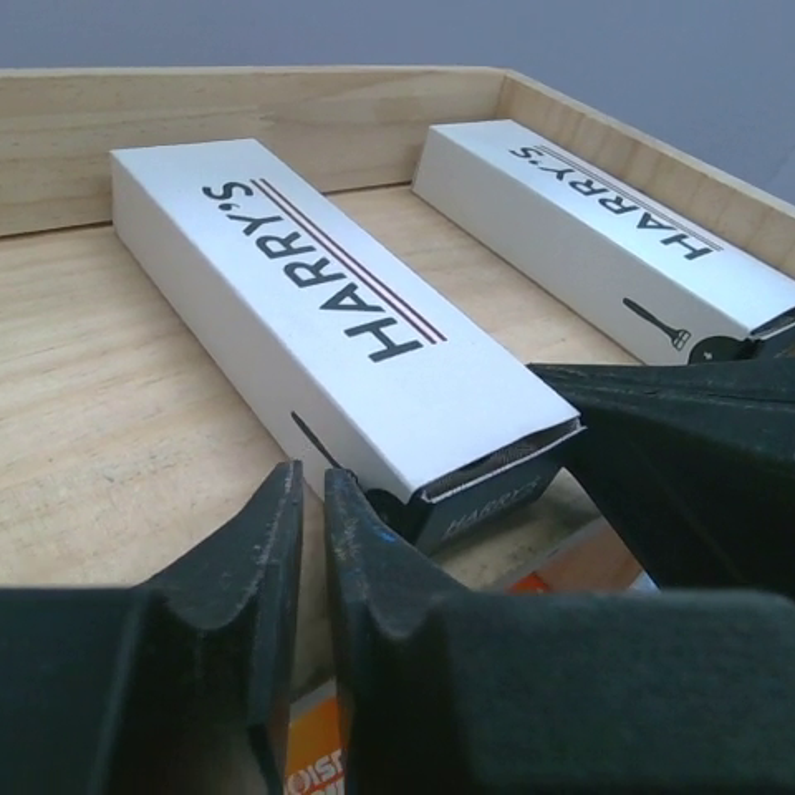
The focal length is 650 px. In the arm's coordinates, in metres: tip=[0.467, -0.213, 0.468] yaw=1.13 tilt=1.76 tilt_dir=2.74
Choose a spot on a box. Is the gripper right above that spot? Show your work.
Box: pixel (674, 293)
Where the gripper would land: (302, 518)
Error right in the picture: about 0.123 m
Error up in the picture: about 0.093 m
Picture right, in the arm's axes = (cos(yaw), sin(yaw)) = (cos(1.13), sin(1.13)) = (0.427, 0.904)
Picture up, in the arm's axes = (-sin(yaw), cos(yaw)) = (-0.904, 0.427)
Move = error right * picture right + error up * picture up = 0.123 * (0.427, 0.904) + 0.093 * (-0.904, 0.427) = (-0.032, 0.151) m
Goal = tip + move = (0.467, -0.213) + (-0.032, 0.151) = (0.435, -0.062) m
Length of the move = sqrt((-0.032)^2 + 0.151^2) = 0.154 m
Lined up (within 0.02 m)? 0.154 >= 0.02, so no
